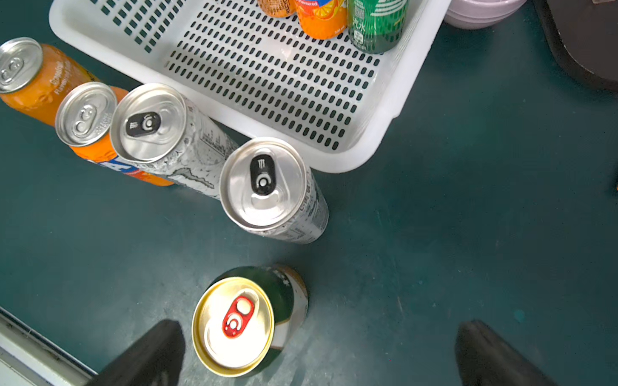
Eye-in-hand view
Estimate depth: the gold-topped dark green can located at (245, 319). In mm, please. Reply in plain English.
Close to 188mm.
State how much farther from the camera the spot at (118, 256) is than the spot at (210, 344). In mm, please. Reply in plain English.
The spot at (118, 256) sits 141mm further back.
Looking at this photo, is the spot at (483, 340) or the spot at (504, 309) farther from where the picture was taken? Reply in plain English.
Farther: the spot at (504, 309)
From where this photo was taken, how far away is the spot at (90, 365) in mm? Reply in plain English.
The depth is 307mm.
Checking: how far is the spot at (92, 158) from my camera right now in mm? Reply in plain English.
Close to 242mm.
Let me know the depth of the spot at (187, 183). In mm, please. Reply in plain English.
231mm from the camera.
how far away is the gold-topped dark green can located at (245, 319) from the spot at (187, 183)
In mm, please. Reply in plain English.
Roughly 109mm in a straight line.
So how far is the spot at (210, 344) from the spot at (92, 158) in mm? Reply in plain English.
Best guess: 176mm.
